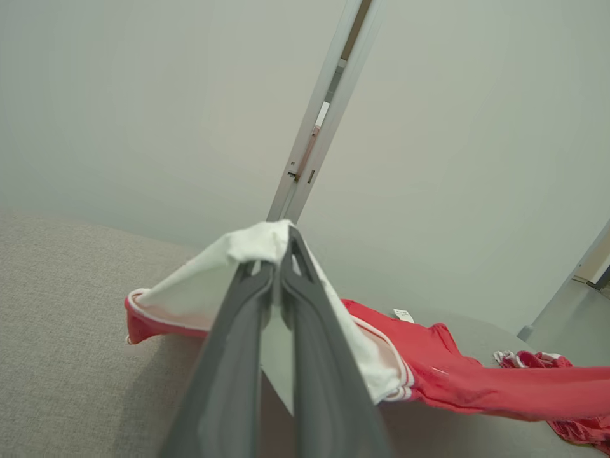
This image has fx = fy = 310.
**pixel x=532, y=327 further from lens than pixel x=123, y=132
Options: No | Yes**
Yes

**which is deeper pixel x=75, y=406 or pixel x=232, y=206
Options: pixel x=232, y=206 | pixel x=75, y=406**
pixel x=232, y=206

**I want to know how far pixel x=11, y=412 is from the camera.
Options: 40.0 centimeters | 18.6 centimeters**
18.6 centimeters

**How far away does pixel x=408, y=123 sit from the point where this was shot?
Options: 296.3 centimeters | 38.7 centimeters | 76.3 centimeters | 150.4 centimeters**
76.3 centimeters

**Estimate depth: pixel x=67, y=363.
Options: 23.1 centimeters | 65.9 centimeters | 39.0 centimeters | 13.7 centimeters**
23.1 centimeters

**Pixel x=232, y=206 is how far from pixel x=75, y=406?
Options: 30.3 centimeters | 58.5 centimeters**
58.5 centimeters

